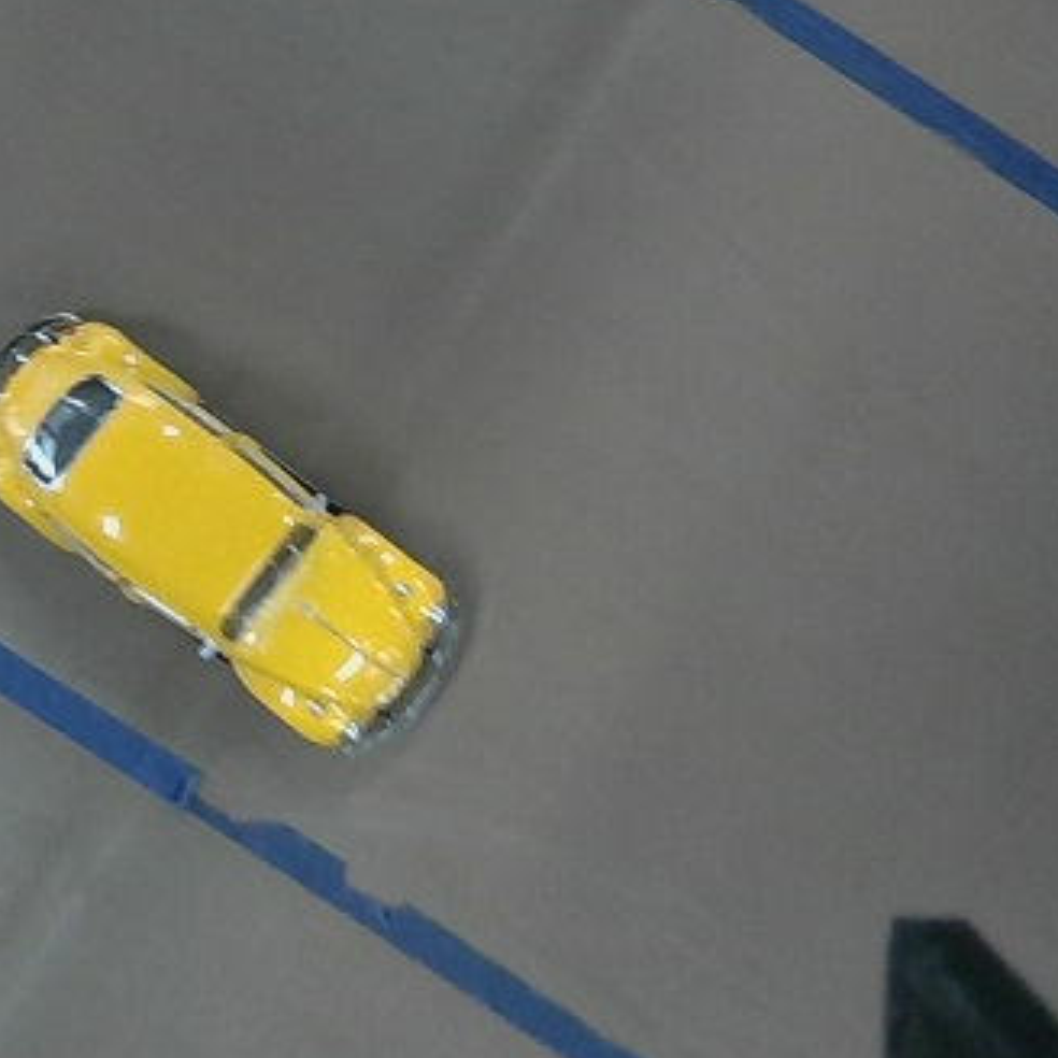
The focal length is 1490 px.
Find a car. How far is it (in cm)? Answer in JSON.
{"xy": [91, 440], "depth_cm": 32.6}
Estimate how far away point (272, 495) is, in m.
0.328
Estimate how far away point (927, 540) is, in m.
0.367
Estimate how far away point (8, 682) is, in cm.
36.1
